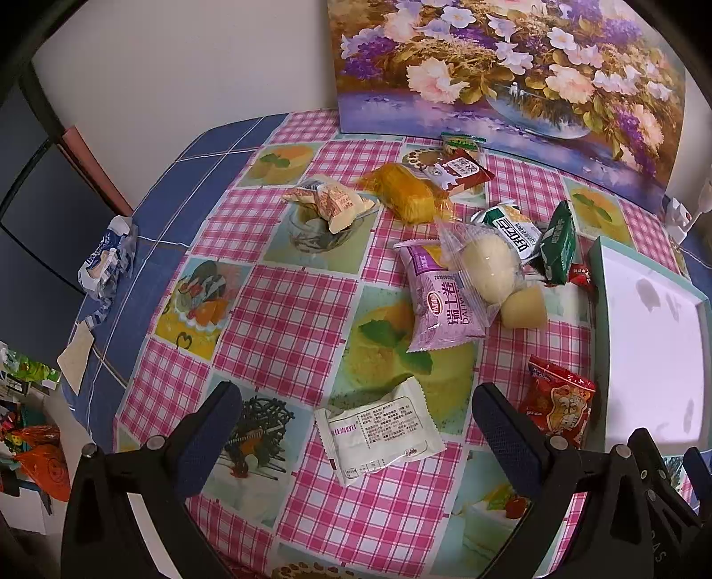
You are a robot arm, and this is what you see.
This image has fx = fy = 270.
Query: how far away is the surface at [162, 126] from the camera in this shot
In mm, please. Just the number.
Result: 557
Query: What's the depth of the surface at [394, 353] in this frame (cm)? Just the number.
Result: 22.9
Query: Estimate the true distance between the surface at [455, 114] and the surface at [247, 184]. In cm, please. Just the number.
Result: 33.5
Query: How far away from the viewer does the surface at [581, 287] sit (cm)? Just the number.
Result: 22.0
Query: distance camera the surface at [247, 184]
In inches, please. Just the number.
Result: 14.7
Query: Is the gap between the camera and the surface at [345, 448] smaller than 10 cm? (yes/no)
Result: No.
